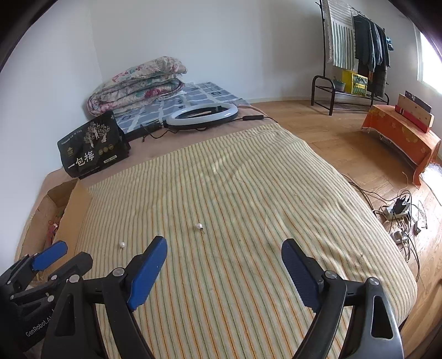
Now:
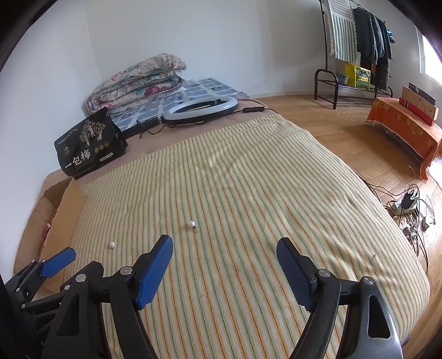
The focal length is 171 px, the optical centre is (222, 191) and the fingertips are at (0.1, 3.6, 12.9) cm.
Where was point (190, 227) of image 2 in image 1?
[197, 228]
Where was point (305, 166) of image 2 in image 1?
[301, 175]
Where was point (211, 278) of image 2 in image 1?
[218, 273]
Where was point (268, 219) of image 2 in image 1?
[267, 223]
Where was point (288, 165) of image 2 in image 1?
[285, 174]
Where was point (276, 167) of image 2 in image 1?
[275, 175]
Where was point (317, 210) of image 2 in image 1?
[311, 215]
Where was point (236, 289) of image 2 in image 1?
[241, 283]
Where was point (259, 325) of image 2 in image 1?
[262, 315]
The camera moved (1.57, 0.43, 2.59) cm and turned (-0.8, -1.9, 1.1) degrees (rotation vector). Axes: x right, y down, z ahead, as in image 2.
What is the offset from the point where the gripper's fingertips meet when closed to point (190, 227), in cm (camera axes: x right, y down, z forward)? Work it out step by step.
Match in image 1: (197, 228)
Lens distortion: small
With the camera's turn undone = (197, 228) rotated by (0.8, 1.9, -1.1) degrees = (204, 226)
Parallax in x = 204 - 190 = 14 px
Pixels from centre = 204 - 222 = -18 px
Depth = (focal length × move right - pixels from centre × move ahead) / parallax = (171 × 1.57 - (-18) × 2.59) / 14 = (268.47 - (-46.62)) / 14 = 315.09 / 14 = 22.5 cm
Right of the camera = (x - centre x) × depth / focal length = (190 - 222) × 22.5 / 171 = -4.2 cm
Down from the camera = (y - centre y) × depth / focal length = (227 - 191) × 22.5 / 171 = 4.7 cm
From the fingertips = (right, down, depth) - fingertips = (-4.2, 4.7, 22.5) - (0.1, 3.6, 12.9) = (-4.3, 1.1, 9.6) cm
If I closed now, would that point be between the fingertips? no
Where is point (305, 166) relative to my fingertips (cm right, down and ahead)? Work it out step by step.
Match in image 1: (301, 175)
Lens distortion: small
With the camera's turn undone = (301, 175) rotated by (0.8, 1.9, -1.1) degrees = (308, 171)
Parallax in y = 171 - 166 = 5 px, too small to triangulate
Estimated depth ≈ 26.6 cm
Right of the camera ≈ 14.4 cm
Down from the camera ≈ -4.3 cm
From the fingertips = (right, down, depth) - fingertips = (14.4, -4.3, 26.6) - (0.1, 3.6, 12.9) = (14.3, -7.9, 13.7) cm
If I closed now, would that point be between the fingertips? no
